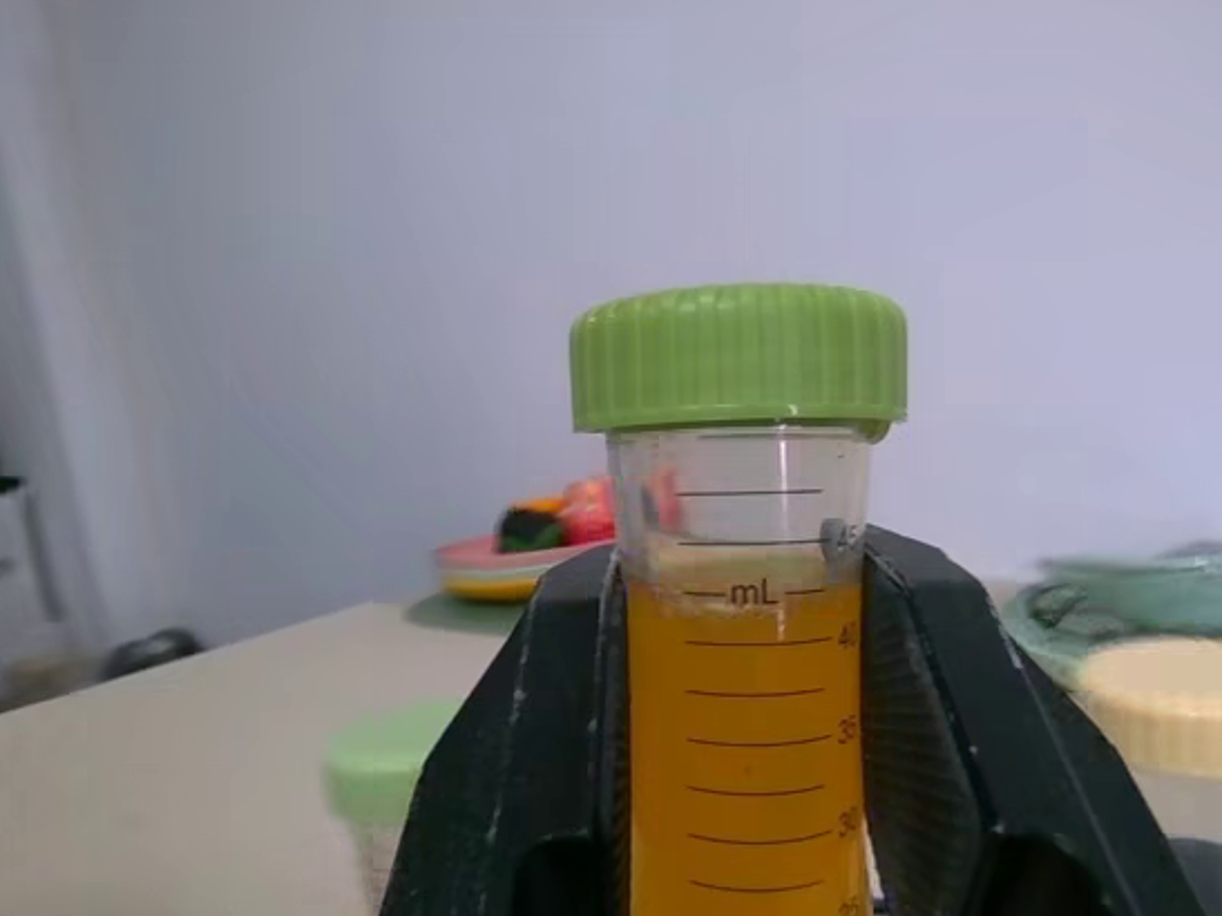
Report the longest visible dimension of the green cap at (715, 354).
3.1 centimeters.
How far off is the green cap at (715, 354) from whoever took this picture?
7.4 centimeters.
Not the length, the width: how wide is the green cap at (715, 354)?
1.1 centimeters.
